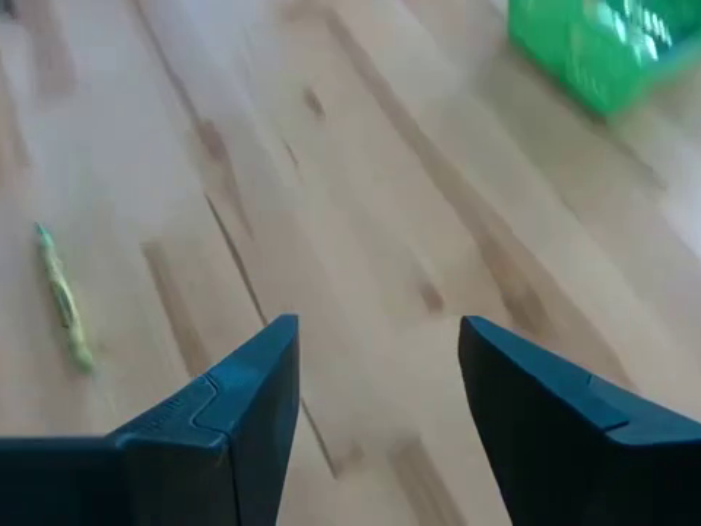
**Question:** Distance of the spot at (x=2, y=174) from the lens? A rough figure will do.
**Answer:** ~29 cm

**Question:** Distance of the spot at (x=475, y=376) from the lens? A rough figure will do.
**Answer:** ~10 cm

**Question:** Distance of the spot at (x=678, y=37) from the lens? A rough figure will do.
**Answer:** ~30 cm

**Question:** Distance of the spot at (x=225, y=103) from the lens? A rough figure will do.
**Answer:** ~30 cm

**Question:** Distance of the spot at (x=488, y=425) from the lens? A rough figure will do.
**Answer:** ~9 cm

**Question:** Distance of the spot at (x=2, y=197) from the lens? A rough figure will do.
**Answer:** ~28 cm

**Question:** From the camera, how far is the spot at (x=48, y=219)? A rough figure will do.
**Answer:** ~27 cm

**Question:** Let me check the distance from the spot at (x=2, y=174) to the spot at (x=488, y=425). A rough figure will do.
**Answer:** ~32 cm

